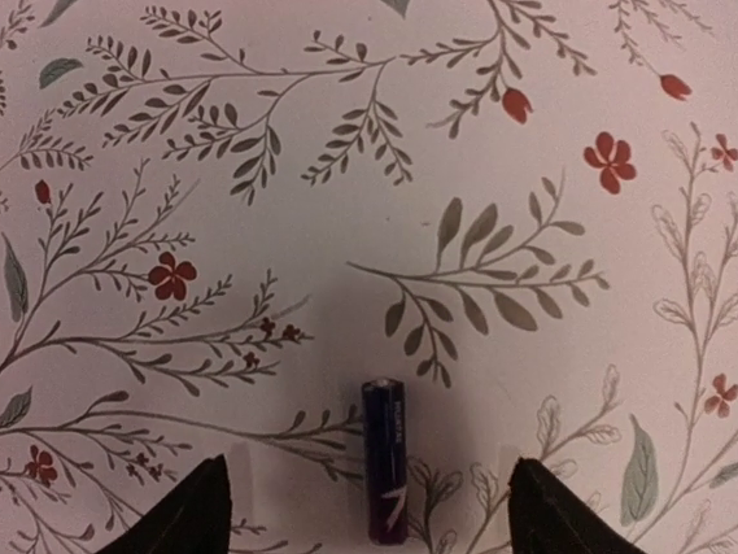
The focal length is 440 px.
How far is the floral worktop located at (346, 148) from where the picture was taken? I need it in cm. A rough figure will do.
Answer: 11
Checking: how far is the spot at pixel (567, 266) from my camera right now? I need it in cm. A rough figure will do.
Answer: 11
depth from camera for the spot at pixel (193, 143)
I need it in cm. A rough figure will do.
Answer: 12
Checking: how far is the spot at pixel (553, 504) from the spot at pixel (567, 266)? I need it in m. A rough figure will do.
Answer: 0.06
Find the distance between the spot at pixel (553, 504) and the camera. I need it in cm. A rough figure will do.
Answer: 7
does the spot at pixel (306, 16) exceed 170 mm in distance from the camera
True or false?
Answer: False.
